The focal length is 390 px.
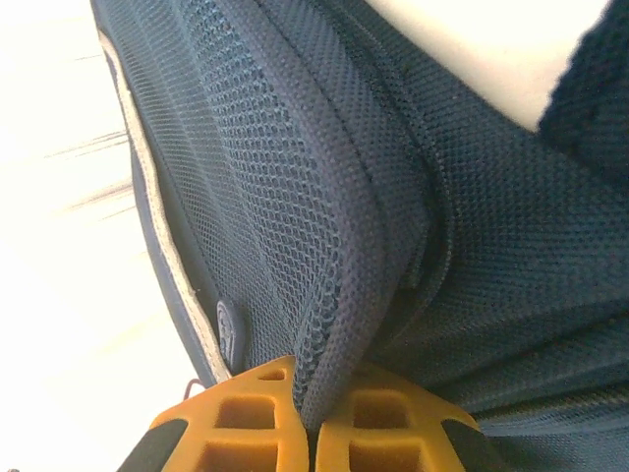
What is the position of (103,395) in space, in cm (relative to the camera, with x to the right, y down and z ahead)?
(-33.3, 25.9, 61.3)

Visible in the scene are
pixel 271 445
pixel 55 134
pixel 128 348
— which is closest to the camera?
pixel 271 445

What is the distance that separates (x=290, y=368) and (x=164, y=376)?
0.683m

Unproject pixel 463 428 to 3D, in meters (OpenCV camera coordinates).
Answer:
(0.024, 0.031, 0.061)

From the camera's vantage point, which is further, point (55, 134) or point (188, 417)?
point (55, 134)

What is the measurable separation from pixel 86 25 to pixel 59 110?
0.369 ft

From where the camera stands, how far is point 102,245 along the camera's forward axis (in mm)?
555

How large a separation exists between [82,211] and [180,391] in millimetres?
371

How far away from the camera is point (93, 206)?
21.11 inches

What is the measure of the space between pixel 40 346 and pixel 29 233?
0.163m

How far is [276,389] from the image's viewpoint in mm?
73

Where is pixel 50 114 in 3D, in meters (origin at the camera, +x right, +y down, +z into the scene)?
(-0.329, -0.150, 0.482)

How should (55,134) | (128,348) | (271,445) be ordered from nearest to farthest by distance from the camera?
(271,445), (55,134), (128,348)

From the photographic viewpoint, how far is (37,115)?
475 millimetres

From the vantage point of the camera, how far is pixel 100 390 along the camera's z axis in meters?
0.607

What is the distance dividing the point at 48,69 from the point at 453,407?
581mm

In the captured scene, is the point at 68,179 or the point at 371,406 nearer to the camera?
the point at 371,406

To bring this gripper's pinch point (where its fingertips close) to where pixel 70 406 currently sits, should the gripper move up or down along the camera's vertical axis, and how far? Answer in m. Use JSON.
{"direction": "down", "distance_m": 0.229}

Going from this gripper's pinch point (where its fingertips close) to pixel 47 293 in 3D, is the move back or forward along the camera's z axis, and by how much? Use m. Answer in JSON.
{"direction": "forward", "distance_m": 0.431}

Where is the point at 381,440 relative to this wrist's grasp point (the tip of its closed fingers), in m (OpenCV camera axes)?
(0.010, -0.002, -0.035)

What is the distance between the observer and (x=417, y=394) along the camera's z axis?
0.233 feet

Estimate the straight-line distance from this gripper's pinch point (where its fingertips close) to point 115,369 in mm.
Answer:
637

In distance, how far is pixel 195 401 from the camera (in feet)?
0.225

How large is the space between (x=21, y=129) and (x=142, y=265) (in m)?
0.239

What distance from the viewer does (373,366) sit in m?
0.083

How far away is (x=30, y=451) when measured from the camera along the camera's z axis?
56.0cm
